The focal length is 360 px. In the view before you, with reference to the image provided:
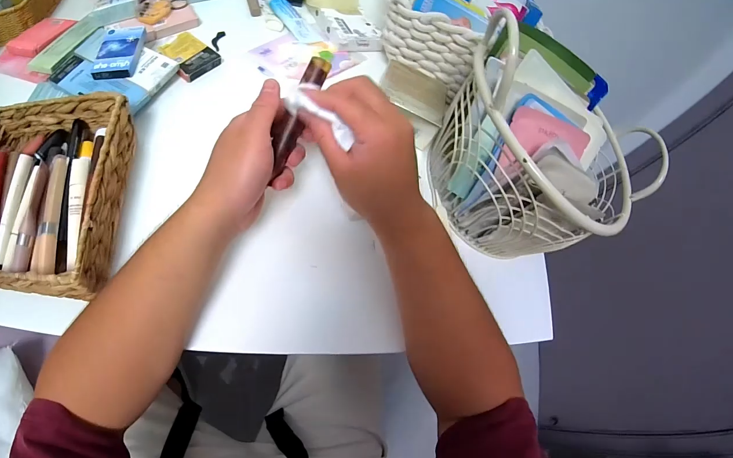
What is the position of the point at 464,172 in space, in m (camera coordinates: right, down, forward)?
(0.103, -0.058, 0.360)

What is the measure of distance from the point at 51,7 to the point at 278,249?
558 mm

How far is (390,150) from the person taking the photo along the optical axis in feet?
0.823

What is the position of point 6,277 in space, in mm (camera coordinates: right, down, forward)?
(-280, 34, 171)

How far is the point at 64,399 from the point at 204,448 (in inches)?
10.58

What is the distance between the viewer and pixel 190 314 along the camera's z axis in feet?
0.810

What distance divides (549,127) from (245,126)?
11.93 inches

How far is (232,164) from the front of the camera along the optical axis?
230mm

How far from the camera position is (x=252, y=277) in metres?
0.320

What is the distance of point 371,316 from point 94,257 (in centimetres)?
26.3

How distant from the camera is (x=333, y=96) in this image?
0.250 meters

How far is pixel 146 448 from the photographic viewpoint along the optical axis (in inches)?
13.05

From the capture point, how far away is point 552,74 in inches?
12.73

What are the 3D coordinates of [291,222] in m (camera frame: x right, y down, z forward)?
(-0.072, -0.007, 0.341)

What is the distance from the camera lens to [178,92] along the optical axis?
35.8cm

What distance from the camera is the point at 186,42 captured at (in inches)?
14.63

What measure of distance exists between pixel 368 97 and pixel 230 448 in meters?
0.451
